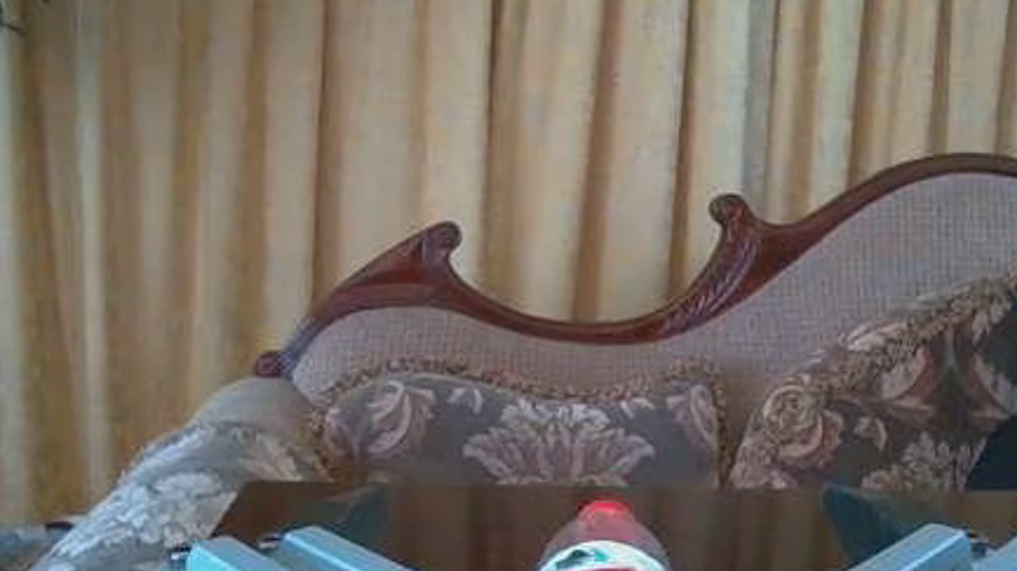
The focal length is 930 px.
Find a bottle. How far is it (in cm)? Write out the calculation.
Pixel: (607, 546)
Edge pixels: (550, 541), (658, 541)
Apparent size = 658 - 550 = 108 px
True size ≈ 4.8 cm
Depth = focal length × true size / apparent size = 930 × 4.8 / 108 = 41.3 cm
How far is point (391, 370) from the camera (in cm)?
155.0
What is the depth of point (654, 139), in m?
2.288
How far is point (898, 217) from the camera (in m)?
1.826
